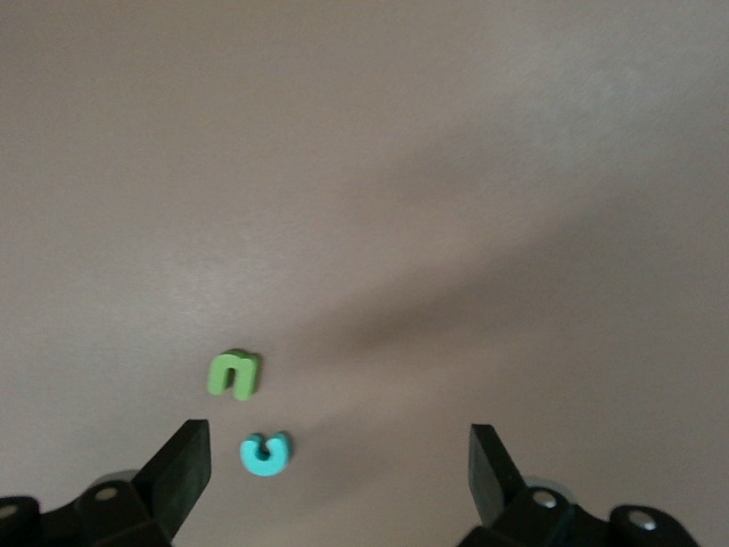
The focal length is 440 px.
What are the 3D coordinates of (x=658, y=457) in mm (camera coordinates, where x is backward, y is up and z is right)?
(-243, -100, 162)

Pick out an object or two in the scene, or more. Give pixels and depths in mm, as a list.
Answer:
- teal letter [263, 456]: 245 mm
- green letter [234, 374]: 244 mm

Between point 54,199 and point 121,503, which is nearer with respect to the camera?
point 121,503

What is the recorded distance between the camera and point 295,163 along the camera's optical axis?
0.232 m

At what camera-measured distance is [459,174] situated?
23.0cm

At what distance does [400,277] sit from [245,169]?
3.93 inches

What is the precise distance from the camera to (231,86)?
0.228m

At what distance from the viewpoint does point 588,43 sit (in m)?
0.222

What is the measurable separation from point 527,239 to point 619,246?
0.048m

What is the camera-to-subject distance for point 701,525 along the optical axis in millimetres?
246

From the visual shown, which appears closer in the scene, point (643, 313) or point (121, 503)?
point (121, 503)

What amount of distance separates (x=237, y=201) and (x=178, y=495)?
15.0cm

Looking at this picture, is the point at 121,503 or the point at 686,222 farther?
the point at 686,222

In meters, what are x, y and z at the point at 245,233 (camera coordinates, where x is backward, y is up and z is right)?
(-0.236, 0.024, -0.066)

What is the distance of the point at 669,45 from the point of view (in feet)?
0.725

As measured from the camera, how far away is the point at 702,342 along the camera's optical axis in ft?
0.774

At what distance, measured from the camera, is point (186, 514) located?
132 mm

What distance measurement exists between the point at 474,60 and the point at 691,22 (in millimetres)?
109
